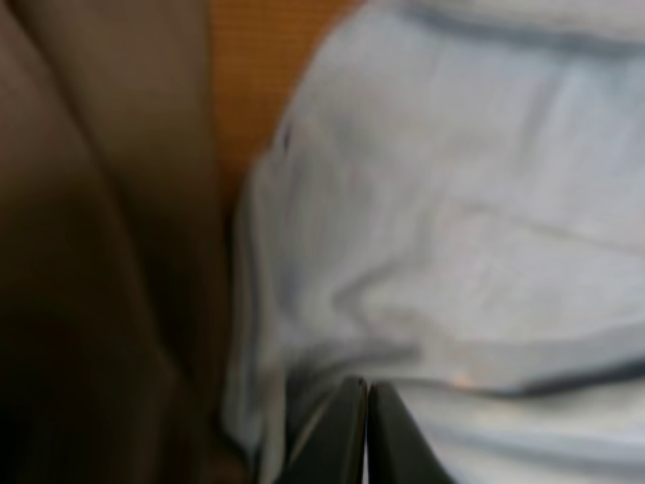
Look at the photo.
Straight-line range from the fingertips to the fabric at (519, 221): 9.1 cm.
